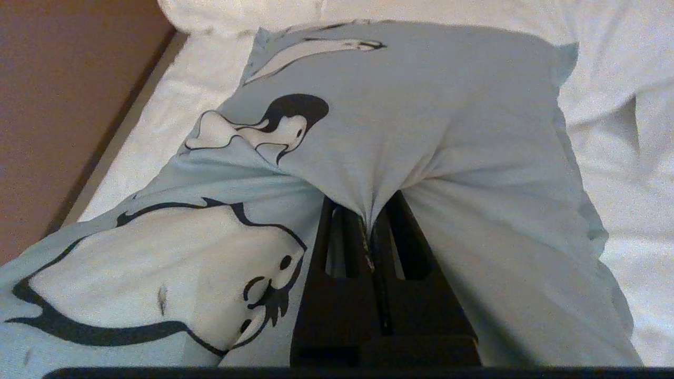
**Question:** which of point (86, 151) and point (648, 350) does the camera see from farther away
**Answer:** point (86, 151)

**Question:** how far away is point (42, 23) from point (86, 151)
Answer in cm. Leave out the unit.
**Answer:** 50.7

**Question:** Estimate the camera's range to point (603, 63). Answer in cm. Leave out the unit.
**Answer:** 60.9

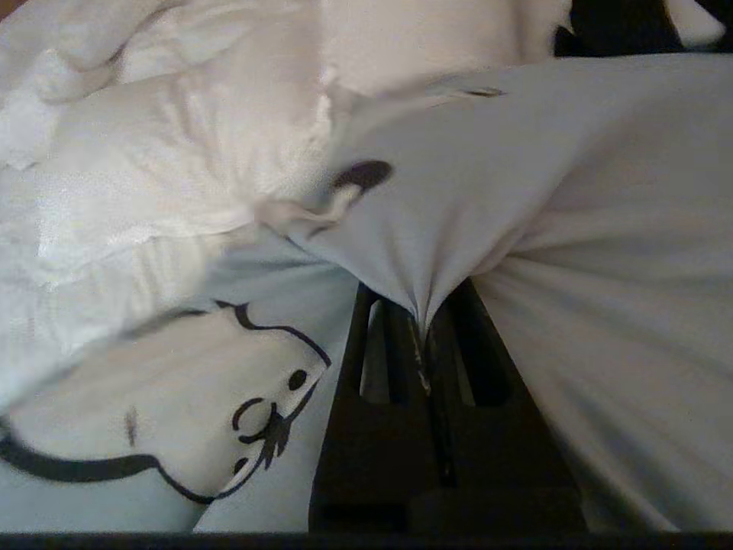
**Question:** which of point (234, 169) and point (137, 51) does the camera see from farther away
**Answer:** point (137, 51)

**Question:** how far away is point (234, 169) from point (71, 73)
Answer in cm. Leave out the unit.
**Answer:** 62.1

**Question:** Estimate the camera's range to point (71, 73). Answer in cm. Leave out the unit.
**Answer:** 118.1

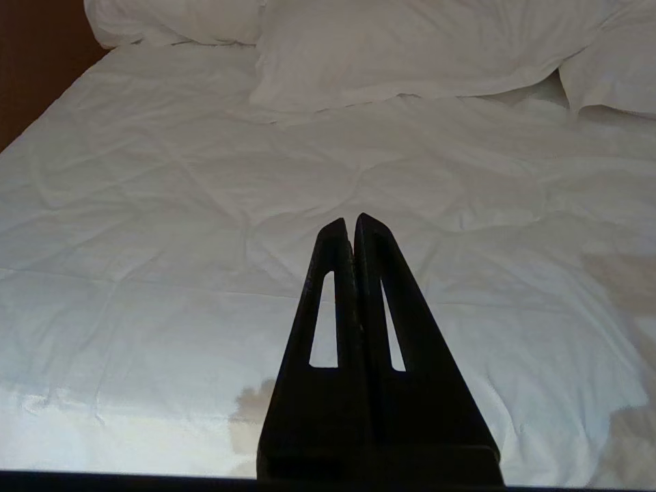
**Question:** which of point (401, 154) and point (462, 234) does the camera see from farther away
**Answer:** point (401, 154)

**Question:** how far away is point (367, 50) from point (109, 239)
Answer in cm. Leave out the unit.
**Answer:** 60.6

**Question:** Estimate the camera's range to point (598, 33). Answer in cm. Leave out the unit.
**Answer:** 85.1

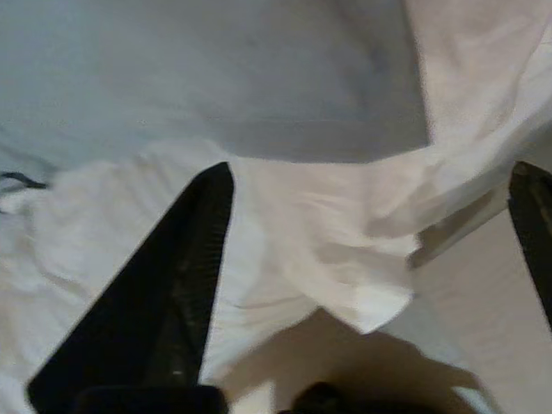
**Question:** which of point (347, 103) and point (370, 276) does the camera see from farther away
**Answer:** point (370, 276)

**Question:** how far away is point (26, 369) from point (347, 103)
Answer in cm. Leave out the unit.
**Answer:** 65.3

**Question:** Estimate the camera's range to point (471, 272). Answer in cm. Leave out the unit.
**Answer:** 35.4

